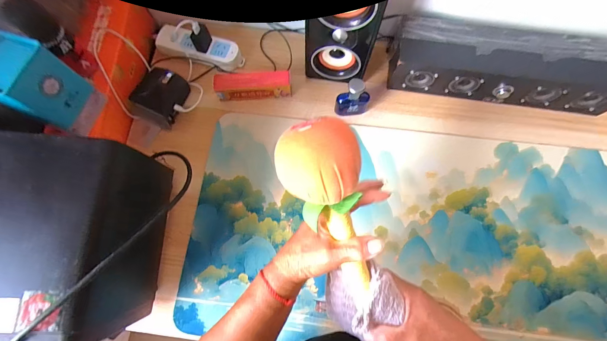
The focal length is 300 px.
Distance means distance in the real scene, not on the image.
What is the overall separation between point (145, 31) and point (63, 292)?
20.13 inches

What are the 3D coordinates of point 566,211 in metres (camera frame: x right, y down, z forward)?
(0.459, 0.072, 0.515)

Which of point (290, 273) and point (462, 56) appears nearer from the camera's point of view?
point (290, 273)

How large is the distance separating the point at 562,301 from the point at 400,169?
0.325 metres

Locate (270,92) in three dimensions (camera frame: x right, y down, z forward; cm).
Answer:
(-6.2, -14.7, 55.7)

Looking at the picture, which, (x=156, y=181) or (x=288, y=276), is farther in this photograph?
(x=156, y=181)

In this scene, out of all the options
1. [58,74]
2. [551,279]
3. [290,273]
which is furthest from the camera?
[551,279]

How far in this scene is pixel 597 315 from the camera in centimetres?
46.7

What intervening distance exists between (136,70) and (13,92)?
0.240 m

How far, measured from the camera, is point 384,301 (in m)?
0.305

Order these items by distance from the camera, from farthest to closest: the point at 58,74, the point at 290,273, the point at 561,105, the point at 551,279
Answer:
the point at 561,105 → the point at 551,279 → the point at 58,74 → the point at 290,273

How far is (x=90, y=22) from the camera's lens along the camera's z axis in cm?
53.9

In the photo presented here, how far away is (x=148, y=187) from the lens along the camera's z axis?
42.5cm

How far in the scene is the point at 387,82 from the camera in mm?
596

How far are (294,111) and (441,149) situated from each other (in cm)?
28.8

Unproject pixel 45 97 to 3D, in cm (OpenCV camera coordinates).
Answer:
(-34.3, -9.7, 39.2)

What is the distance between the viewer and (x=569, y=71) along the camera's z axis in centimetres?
51.1

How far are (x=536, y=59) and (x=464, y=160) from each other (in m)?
0.206

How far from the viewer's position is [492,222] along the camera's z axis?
511 mm

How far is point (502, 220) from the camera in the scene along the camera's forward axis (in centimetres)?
51.1

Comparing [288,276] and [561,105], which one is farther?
[561,105]

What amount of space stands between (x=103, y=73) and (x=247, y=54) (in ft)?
0.858

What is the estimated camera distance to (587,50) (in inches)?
20.13
